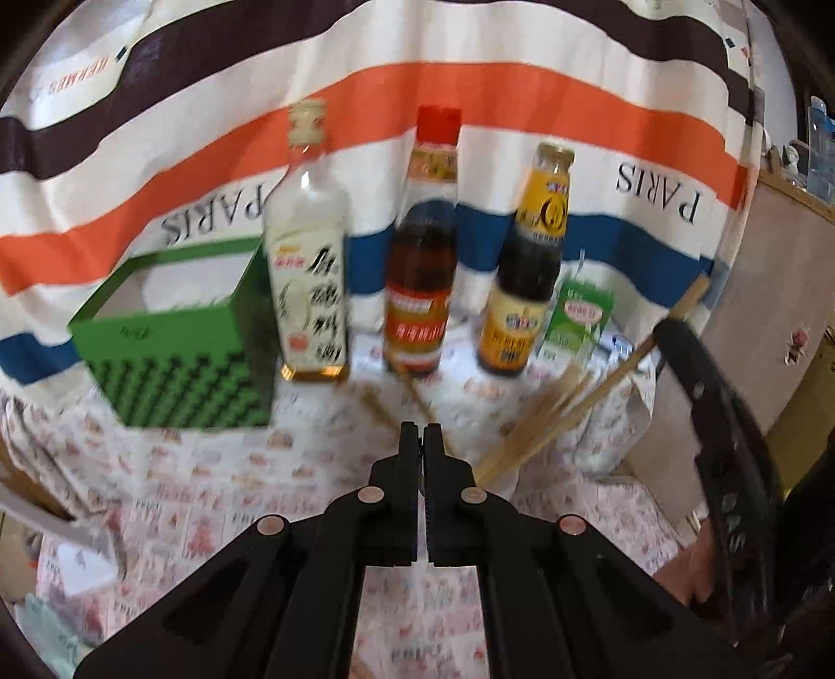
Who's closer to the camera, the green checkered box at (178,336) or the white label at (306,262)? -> the green checkered box
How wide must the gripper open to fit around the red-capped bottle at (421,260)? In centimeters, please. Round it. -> 5 centimeters
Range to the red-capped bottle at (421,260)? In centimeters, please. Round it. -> 26 centimeters
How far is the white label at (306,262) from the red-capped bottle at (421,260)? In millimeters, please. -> 94 millimeters
